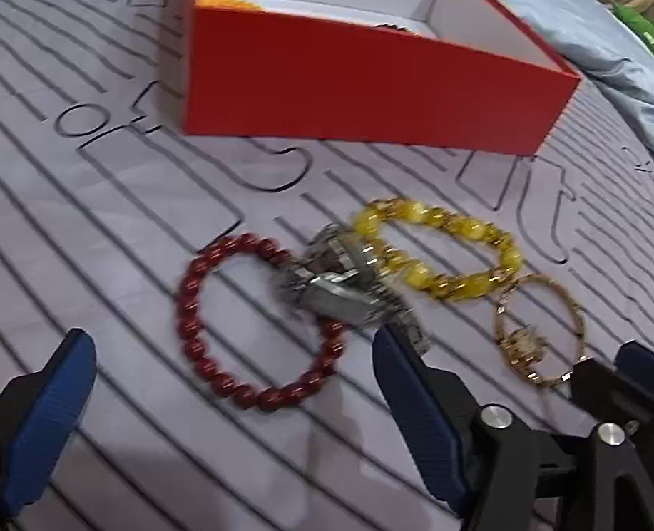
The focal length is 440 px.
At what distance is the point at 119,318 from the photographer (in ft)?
0.441

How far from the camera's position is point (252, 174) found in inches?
7.32

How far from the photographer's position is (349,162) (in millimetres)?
209

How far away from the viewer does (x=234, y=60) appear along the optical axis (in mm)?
160

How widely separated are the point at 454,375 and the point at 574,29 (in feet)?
1.883

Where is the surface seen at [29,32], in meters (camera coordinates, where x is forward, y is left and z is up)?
(0.198, 0.181, 0.145)

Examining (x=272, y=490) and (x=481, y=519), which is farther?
(x=272, y=490)

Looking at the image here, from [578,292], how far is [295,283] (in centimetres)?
16.2

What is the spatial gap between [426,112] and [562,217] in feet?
0.365

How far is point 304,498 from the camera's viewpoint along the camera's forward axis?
12.3 cm

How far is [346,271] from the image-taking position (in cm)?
15.7

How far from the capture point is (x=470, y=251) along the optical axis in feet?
0.666

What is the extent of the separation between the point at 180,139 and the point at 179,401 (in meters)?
0.118

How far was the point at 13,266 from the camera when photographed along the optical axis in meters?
0.128

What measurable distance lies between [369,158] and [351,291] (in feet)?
0.292

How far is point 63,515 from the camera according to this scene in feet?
0.312

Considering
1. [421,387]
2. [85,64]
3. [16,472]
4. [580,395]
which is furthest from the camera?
[85,64]

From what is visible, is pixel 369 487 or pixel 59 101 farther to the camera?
pixel 59 101

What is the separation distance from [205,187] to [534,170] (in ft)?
0.684

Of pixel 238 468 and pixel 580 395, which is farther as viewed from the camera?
pixel 580 395

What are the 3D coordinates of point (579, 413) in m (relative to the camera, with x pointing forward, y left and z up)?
(0.171, -0.120, -0.070)

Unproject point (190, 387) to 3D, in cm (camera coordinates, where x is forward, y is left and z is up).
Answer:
(13.1, 4.2, -4.0)

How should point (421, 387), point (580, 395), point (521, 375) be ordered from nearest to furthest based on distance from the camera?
1. point (421, 387)
2. point (580, 395)
3. point (521, 375)
